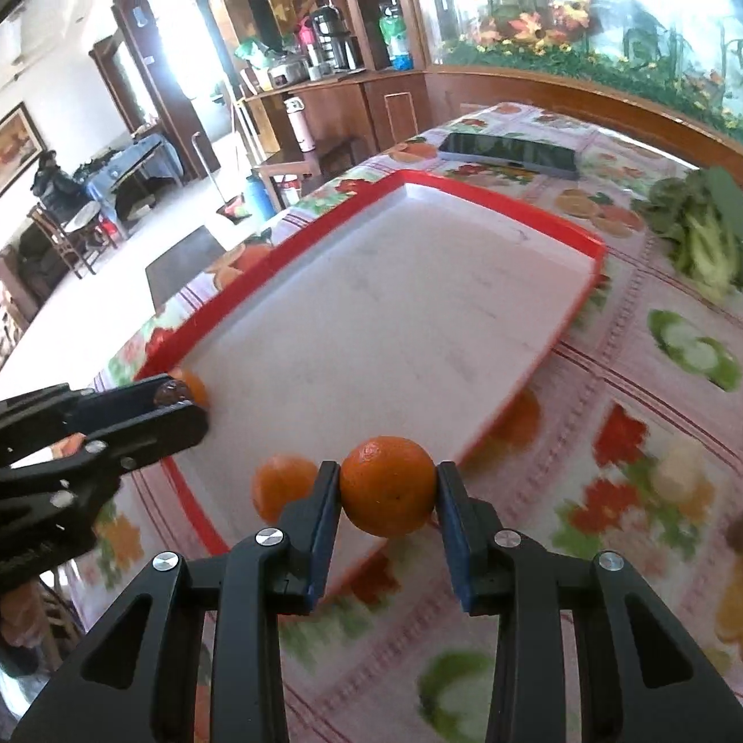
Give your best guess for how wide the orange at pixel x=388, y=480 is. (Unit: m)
Around 0.030 m
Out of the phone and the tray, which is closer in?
The tray
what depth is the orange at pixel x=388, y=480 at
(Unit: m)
Around 0.103 m
